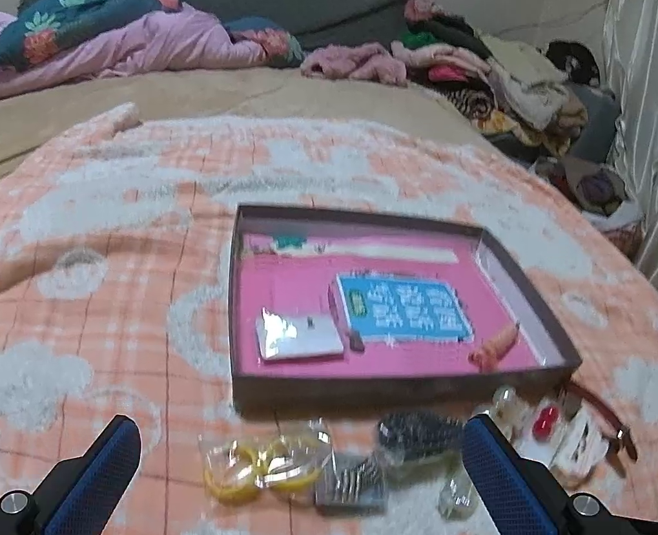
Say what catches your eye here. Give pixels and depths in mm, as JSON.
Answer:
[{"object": "white earring card", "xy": [299, 335], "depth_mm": 305}, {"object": "shallow cardboard tray", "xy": [403, 382], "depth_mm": 257}, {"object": "fuzzy peach blanket", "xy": [41, 302], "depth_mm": 294}]

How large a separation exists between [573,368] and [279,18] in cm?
200.4

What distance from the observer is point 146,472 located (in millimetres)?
201

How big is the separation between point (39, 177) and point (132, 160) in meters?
0.154

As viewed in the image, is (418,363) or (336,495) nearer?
(336,495)

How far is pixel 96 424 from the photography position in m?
0.214

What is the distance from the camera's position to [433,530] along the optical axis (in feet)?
0.685

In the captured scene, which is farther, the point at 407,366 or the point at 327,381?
the point at 407,366

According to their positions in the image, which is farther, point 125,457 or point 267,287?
point 267,287

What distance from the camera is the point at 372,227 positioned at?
450 millimetres

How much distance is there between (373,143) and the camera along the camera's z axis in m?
0.778

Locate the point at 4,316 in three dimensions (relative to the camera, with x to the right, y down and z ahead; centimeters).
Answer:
(-29.3, 3.6, 27.0)

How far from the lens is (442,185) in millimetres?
659

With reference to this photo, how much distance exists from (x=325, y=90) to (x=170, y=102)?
0.494 meters

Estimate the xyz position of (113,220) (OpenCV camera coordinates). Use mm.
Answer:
(-245, -59, 408)

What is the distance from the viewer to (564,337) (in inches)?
12.96

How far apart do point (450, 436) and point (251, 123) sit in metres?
0.701

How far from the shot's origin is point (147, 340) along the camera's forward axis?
0.286 metres
